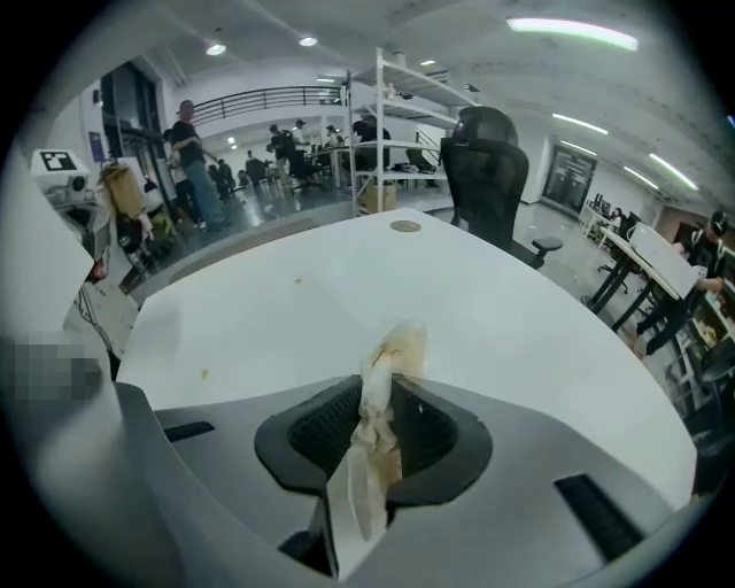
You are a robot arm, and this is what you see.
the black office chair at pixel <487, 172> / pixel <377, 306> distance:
70 centimetres
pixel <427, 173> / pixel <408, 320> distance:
263 centimetres
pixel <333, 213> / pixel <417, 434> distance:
258 centimetres
